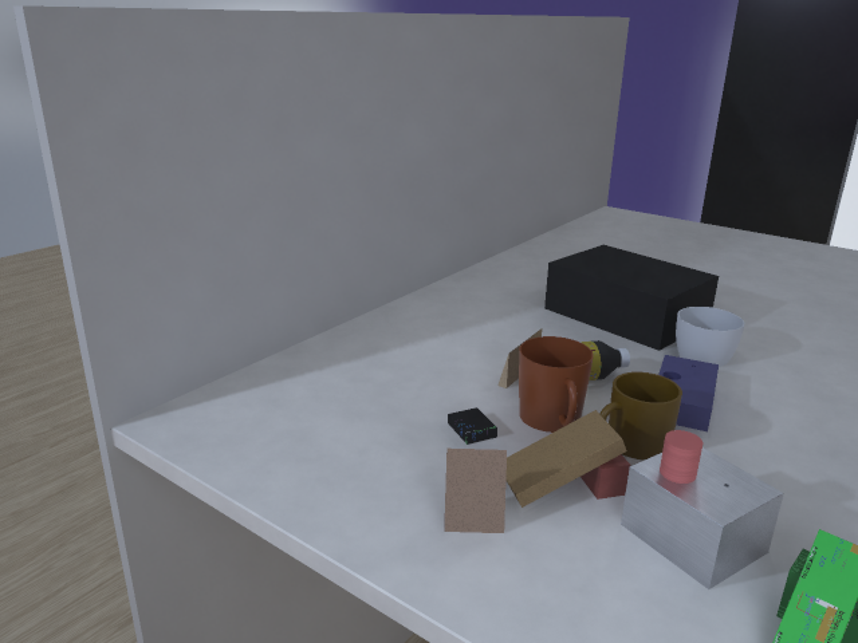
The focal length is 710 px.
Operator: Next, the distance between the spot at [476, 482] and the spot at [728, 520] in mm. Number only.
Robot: 249
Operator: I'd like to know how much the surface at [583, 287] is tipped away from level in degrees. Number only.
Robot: 90
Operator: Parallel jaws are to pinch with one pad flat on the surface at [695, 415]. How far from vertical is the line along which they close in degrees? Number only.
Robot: 90
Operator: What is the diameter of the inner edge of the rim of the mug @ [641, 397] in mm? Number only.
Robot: 77
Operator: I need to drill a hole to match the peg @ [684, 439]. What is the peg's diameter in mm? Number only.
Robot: 37
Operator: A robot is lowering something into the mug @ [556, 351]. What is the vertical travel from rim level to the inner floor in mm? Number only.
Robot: 97
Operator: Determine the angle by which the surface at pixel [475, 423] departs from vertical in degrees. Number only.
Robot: 90
